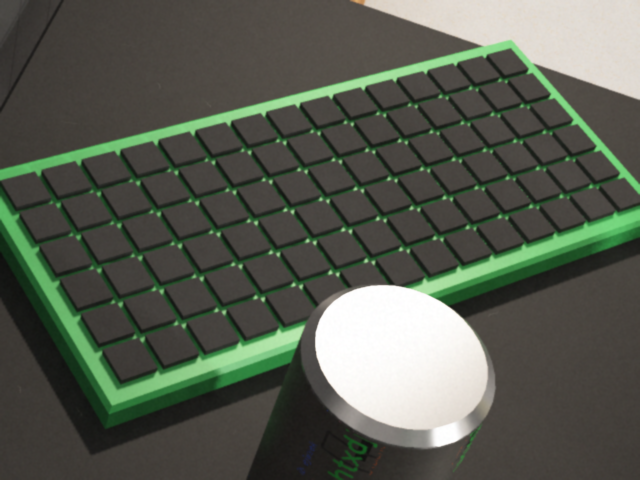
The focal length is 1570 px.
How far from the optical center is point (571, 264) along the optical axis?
733 millimetres

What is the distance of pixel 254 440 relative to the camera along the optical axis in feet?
2.04

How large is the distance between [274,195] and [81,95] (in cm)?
10.8

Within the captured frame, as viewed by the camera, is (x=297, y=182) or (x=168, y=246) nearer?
(x=168, y=246)

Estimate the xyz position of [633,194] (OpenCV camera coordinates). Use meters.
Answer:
(0.150, -0.022, 0.750)

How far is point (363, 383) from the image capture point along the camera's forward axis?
1.633ft

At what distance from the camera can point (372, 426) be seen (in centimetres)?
49.0

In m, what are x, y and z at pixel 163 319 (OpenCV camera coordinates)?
(-0.063, 0.032, 0.631)

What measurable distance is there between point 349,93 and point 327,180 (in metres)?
0.06

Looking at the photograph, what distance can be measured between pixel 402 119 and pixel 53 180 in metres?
0.17

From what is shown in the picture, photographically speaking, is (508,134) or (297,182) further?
(508,134)

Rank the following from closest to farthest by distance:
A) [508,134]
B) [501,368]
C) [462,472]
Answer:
1. [462,472]
2. [501,368]
3. [508,134]

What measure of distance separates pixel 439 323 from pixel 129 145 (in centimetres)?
22.3

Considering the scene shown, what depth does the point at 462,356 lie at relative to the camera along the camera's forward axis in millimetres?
515

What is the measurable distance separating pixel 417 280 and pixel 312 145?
0.09 metres

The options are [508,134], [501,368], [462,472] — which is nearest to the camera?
[462,472]

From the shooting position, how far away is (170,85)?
747mm

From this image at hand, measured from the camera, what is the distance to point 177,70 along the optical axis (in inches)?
29.72

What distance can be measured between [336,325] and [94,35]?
0.981 ft

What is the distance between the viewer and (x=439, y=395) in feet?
1.65

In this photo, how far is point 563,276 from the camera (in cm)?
72.6

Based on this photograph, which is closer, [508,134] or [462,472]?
[462,472]

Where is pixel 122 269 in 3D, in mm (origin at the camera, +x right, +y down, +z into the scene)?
(-81, 12, 642)
